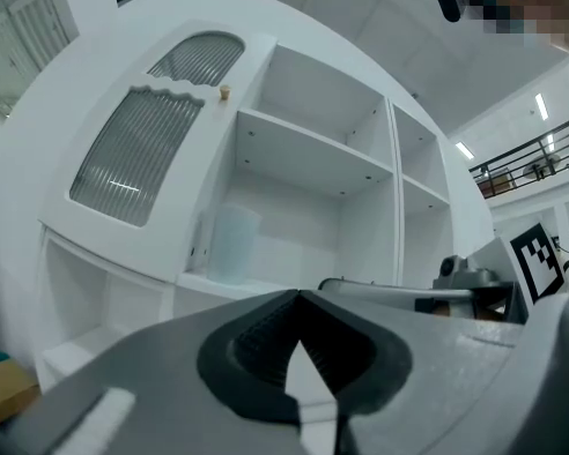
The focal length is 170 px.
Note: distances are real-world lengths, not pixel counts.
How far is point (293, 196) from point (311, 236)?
138 mm

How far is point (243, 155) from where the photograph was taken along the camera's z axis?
1.427 ft

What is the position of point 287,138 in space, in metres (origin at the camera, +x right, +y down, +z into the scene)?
(0.005, -0.189, 0.338)

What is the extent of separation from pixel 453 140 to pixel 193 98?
19.486 feet

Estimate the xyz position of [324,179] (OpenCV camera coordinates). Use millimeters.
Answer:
(115, -137, 479)

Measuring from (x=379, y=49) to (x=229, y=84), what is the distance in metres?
4.763

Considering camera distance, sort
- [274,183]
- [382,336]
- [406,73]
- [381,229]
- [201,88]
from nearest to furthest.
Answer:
1. [382,336]
2. [201,88]
3. [381,229]
4. [274,183]
5. [406,73]

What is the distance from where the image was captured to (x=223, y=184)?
405 millimetres

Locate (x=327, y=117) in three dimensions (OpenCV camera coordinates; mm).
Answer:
(165, -422, 573)

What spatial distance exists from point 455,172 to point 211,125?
5.471 ft

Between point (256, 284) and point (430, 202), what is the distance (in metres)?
0.558

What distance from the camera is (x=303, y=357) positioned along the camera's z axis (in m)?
0.475

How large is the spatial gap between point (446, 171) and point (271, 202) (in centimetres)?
63.0

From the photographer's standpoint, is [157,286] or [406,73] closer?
[157,286]

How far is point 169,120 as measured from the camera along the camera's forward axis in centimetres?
24.2

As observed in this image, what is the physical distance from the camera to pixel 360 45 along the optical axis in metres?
2.399

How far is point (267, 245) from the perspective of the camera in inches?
19.89

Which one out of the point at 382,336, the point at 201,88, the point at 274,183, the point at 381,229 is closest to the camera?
the point at 382,336

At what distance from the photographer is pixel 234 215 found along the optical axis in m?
0.266

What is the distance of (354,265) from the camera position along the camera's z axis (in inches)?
18.11

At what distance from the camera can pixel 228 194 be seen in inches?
19.38

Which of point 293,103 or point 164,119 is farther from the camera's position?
point 293,103
